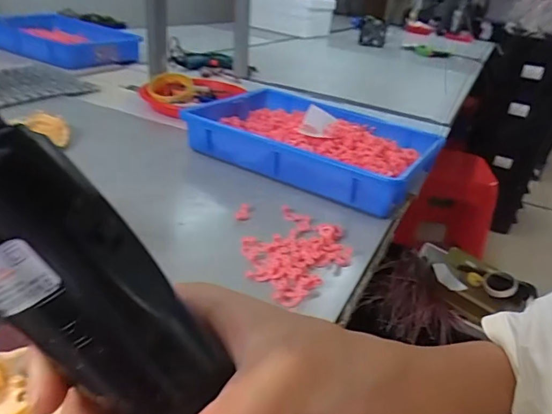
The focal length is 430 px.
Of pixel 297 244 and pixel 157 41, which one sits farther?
pixel 157 41

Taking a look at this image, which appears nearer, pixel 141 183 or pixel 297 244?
pixel 297 244

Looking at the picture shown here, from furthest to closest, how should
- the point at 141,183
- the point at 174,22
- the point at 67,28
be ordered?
the point at 174,22, the point at 67,28, the point at 141,183

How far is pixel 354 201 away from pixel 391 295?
74.3 cm

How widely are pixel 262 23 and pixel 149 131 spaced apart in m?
1.82

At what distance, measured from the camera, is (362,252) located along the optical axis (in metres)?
0.49

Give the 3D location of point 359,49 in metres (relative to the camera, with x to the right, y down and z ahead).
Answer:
(0.437, -0.820, 2.210)

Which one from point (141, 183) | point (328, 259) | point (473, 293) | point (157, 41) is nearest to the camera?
point (328, 259)

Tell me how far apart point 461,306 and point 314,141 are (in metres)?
0.78

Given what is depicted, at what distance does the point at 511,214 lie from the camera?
7.815 feet

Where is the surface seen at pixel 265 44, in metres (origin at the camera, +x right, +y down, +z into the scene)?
(-0.049, -0.775, 2.064)

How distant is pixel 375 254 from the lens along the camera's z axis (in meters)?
0.50

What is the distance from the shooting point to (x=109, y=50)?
120.5 cm

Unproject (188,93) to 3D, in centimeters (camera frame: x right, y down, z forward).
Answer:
(-19.0, -24.9, 96.7)

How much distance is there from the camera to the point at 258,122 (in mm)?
784

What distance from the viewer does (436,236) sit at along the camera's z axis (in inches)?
83.69

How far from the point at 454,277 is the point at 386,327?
26.6cm

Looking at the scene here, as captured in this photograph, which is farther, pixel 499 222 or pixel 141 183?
pixel 499 222

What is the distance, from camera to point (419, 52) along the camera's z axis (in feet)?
8.21

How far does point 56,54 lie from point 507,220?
2.27 m

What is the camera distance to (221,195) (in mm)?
597

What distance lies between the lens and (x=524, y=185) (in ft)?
7.58

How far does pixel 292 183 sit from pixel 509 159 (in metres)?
2.05
